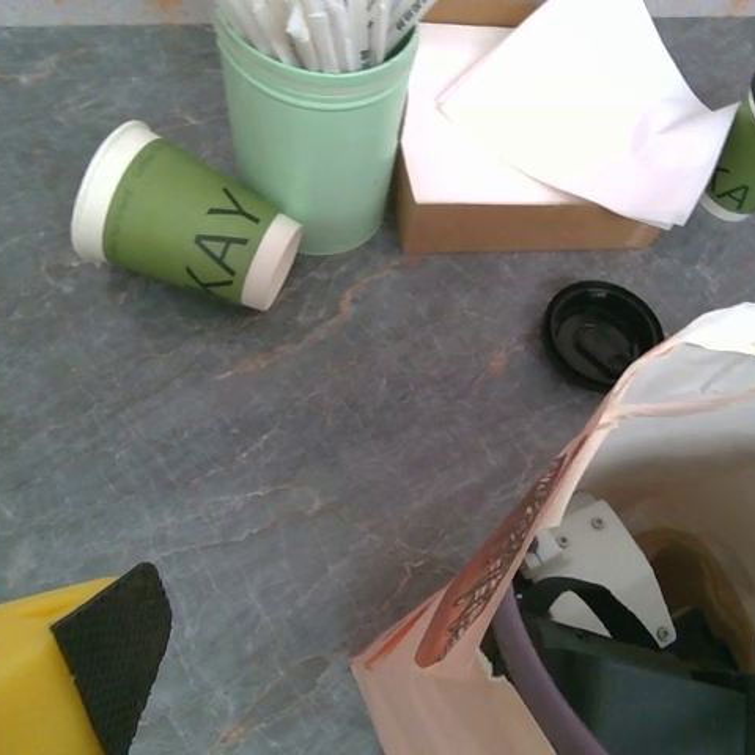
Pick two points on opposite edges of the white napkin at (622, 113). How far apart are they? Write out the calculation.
True size ≈ 19.2 cm
Edge pixels: (508, 37), (711, 172)
Size in pixels = √((711 - 508)² + (172 - 37)²) = 244 px
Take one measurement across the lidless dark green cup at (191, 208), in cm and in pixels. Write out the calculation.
True size ≈ 7.2 cm
Edge pixels: (168, 280), (206, 165)
Size in pixels = √((206 - 168)² + (280 - 165)²) = 121 px
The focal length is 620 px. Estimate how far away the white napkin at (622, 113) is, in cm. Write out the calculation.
Distance = focal length × true size / size in pixels = 620 × 19.2 / 244 = 48.8 cm
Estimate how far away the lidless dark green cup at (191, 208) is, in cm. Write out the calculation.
Distance = focal length × true size / size in pixels = 620 × 7.2 / 121 = 36.9 cm
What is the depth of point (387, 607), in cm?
35.9
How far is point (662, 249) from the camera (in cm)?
51.5
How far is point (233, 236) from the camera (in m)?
0.358
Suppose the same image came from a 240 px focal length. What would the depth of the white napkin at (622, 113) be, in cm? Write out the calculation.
Distance = focal length × true size / size in pixels = 240 × 19.2 / 244 = 18.9 cm
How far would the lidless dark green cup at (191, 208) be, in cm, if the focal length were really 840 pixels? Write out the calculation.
Distance = focal length × true size / size in pixels = 840 × 7.2 / 121 = 50.0 cm
